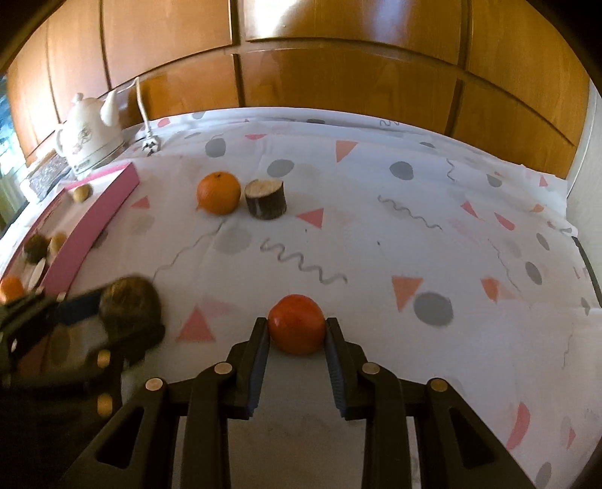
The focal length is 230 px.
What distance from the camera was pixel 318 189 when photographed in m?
0.21

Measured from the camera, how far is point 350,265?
0.16 meters

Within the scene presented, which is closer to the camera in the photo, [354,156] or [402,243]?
[402,243]

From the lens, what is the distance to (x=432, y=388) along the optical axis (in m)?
0.06

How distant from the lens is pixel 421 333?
0.397ft

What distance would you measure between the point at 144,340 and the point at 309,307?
0.312 ft

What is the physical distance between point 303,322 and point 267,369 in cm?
3.4

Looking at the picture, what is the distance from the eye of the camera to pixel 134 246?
0.17 metres

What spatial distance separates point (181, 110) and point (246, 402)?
0.53 metres

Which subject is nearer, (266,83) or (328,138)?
(328,138)

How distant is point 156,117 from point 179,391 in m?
0.56

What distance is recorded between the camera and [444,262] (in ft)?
0.51

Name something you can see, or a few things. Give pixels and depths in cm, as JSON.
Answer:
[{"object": "red round fruit", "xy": [296, 324], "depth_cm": 10.5}]

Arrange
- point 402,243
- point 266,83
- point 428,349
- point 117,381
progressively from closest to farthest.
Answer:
point 117,381 < point 428,349 < point 402,243 < point 266,83

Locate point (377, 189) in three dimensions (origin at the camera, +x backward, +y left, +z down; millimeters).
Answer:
(-215, -82, -73)

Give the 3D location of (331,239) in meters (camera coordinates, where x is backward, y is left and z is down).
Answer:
(-0.173, -0.027, -0.017)

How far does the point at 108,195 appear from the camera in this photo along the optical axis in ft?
0.59

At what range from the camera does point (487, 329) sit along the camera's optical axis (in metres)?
0.12
